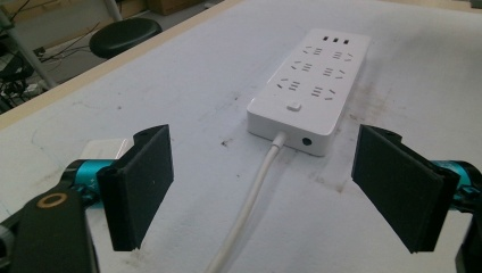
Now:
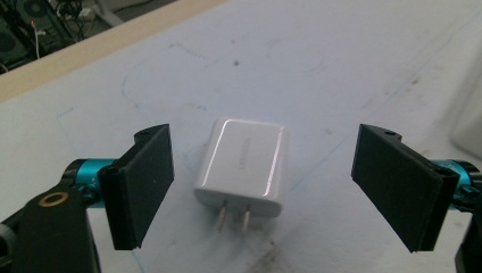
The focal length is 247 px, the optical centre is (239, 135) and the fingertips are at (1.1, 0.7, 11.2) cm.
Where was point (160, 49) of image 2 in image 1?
[65, 107]
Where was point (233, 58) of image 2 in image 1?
[118, 105]
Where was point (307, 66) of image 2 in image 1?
[168, 101]
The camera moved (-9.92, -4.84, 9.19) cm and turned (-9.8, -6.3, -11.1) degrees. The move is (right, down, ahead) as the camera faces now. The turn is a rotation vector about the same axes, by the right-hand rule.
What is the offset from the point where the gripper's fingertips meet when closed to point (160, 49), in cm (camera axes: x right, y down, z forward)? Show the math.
Match in image 1: (65, 107)
Lens distortion: small
With the camera's turn undone = (65, 107) rotated by (9.8, 6.3, 11.1) degrees = (108, 36)
Disparity in x = 108 - 160 = -52 px
Pixels from centre = 108 - 239 = -131 px
Depth = (focal length × move right - pixels from centre × move ahead) / disparity = (247 × (-9.92) - (-131) × 9.19) / (-52) = (-2450.24 - (-1203.89)) / (-52) = -1246.35 / (-52) = 24.0 cm
Right of the camera = (x - centre x) × depth / focal length = (160 - 239) × 24.0 / 247 = -7.7 cm
Down from the camera = (y - centre y) × depth / focal length = (49 - 135) × 24.0 / 247 = -8.4 cm
From the fingertips = (right, down, depth) - fingertips = (-7.7, -8.4, 24.0) - (1.1, 0.7, 11.2) = (-8.8, -9.1, 12.8) cm
Would closing now pinch that exact spot? no
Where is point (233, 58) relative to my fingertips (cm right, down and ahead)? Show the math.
Match in image 1: (118, 105)
Lens distortion: small
With the camera's turn undone = (118, 105) rotated by (9.8, 6.3, 11.1) degrees = (158, 43)
Disparity in x = 158 - 233 = -75 px
Pixels from centre = 158 - 239 = -81 px
Depth = (focal length × move right - pixels from centre × move ahead) / disparity = (247 × (-9.92) - (-81) × 9.19) / (-75) = (-2450.24 - (-744.39)) / (-75) = -1705.85 / (-75) = 22.7 cm
Right of the camera = (x - centre x) × depth / focal length = (233 - 239) × 22.7 / 247 = -0.6 cm
Down from the camera = (y - centre y) × depth / focal length = (58 - 135) × 22.7 / 247 = -7.1 cm
From the fingertips = (right, down, depth) - fingertips = (-0.6, -7.1, 22.7) - (1.1, 0.7, 11.2) = (-1.7, -7.8, 11.5) cm
Would closing now pinch that exact spot? no
